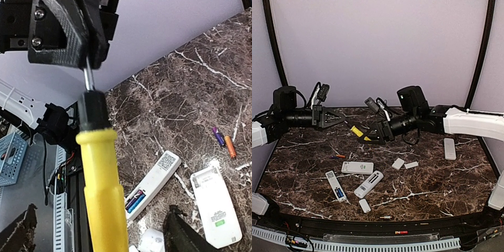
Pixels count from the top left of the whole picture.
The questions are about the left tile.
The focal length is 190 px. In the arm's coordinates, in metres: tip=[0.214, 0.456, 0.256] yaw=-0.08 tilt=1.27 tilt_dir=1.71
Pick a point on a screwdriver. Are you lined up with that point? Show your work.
Screwdriver: at (99, 181)
Spot straight below the gripper: (187, 244)
Error right in the picture ≈ 0.017 m (as if seen from straight overhead; perspective puts the point's pixel left of the landing spot)
Error up in the picture ≈ 0.011 m
Picture right, in the arm's axes = (cos(yaw), sin(yaw)) = (cos(-0.08), sin(-0.08)) = (0.997, -0.080)
Picture up, in the arm's axes = (-sin(yaw), cos(yaw)) = (0.080, 0.997)
Move = error right * picture right + error up * picture up = 0.017 * (0.997, -0.080) + 0.011 * (0.080, 0.997) = (0.018, 0.010) m
New position = tip + move = (0.214, 0.456) + (0.018, 0.010) = (0.232, 0.466) m
Length of the move = sqrt(0.018^2 + 0.010^2) = 0.021 m
Lined up (within 0.02 m)? 0.021 >= 0.02, so no
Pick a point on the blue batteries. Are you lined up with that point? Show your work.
Blue batteries: at (135, 203)
Spot straight below the gripper: (187, 244)
Error right in the picture ≈ -0.077 m
Error up in the picture ≈ 0.092 m
Picture right, in the arm's axes = (cos(yaw), sin(yaw)) = (cos(-0.08), sin(-0.08)) = (0.997, -0.080)
Picture up, in the arm's axes = (-sin(yaw), cos(yaw)) = (0.080, 0.997)
Move = error right * picture right + error up * picture up = -0.077 * (0.997, -0.080) + 0.092 * (0.080, 0.997) = (-0.069, 0.098) m
New position = tip + move = (0.214, 0.456) + (-0.069, 0.098) = (0.145, 0.554) m
Length of the move = sqrt((-0.069)^2 + 0.098^2) = 0.120 m
Lined up (within 0.02 m)? 0.120 >= 0.02, so no
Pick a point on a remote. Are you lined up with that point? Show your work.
Remote: at (151, 183)
Spot straight below the gripper: (187, 244)
Error right in the picture ≈ -0.042 m
Error up in the picture ≈ 0.119 m
Picture right, in the arm's axes = (cos(yaw), sin(yaw)) = (cos(-0.08), sin(-0.08)) = (0.997, -0.080)
Picture up, in the arm's axes = (-sin(yaw), cos(yaw)) = (0.080, 0.997)
Move = error right * picture right + error up * picture up = -0.042 * (0.997, -0.080) + 0.119 * (0.080, 0.997) = (-0.032, 0.122) m
New position = tip + move = (0.214, 0.456) + (-0.032, 0.122) = (0.182, 0.578) m
Length of the move = sqrt((-0.032)^2 + 0.122^2) = 0.126 m
Lined up (within 0.02 m)? 0.126 >= 0.02, so no
